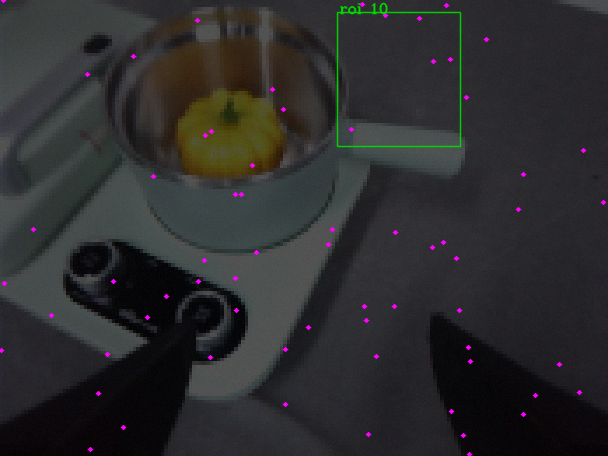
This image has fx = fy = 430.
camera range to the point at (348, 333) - 34.1 cm
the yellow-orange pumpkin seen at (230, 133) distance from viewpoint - 30.2 cm
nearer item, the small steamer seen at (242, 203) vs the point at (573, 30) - The small steamer seen at (242, 203)
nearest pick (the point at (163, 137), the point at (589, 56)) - The point at (163, 137)
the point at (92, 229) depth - 31.8 cm
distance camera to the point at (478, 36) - 54.5 cm
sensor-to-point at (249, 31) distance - 31.8 cm
